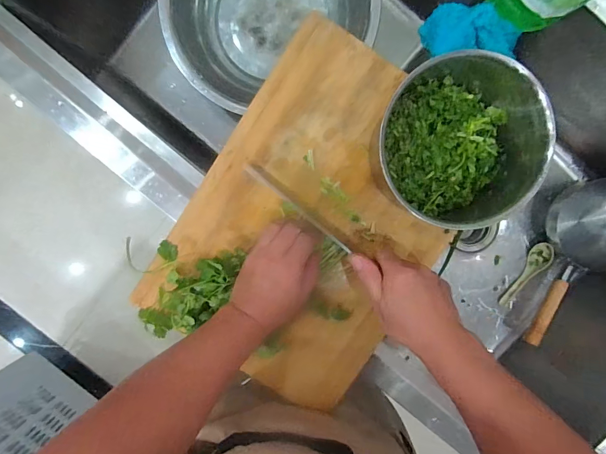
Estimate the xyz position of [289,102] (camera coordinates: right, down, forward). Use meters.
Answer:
(-0.017, -0.160, 0.496)

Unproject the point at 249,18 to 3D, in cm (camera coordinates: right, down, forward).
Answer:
(-10.7, -41.2, 76.6)

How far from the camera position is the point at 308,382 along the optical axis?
526mm

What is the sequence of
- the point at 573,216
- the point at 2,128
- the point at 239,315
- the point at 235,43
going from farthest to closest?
the point at 2,128, the point at 573,216, the point at 235,43, the point at 239,315

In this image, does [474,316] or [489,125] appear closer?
[489,125]

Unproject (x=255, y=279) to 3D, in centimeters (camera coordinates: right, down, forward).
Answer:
(-5.5, 6.1, 44.4)

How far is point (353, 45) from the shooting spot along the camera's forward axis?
19.56 inches

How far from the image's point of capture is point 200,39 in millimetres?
730

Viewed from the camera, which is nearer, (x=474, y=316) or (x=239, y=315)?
(x=239, y=315)

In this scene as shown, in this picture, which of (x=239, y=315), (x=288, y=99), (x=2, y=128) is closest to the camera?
(x=239, y=315)

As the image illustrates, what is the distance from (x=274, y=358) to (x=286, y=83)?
1.199 feet

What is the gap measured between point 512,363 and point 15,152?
165.4 cm

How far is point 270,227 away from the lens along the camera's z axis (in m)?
0.467

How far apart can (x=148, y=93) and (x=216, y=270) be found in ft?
1.618

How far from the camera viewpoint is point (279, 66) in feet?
1.631

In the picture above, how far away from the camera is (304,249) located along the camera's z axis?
1.458 ft

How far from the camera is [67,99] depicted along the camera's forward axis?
1.656 ft

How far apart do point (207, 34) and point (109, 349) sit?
3.846ft

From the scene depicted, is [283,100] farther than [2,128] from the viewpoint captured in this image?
No

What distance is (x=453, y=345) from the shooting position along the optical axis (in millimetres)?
361

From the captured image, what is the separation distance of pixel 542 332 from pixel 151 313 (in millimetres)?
731

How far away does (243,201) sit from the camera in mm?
508

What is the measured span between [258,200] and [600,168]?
0.725 metres
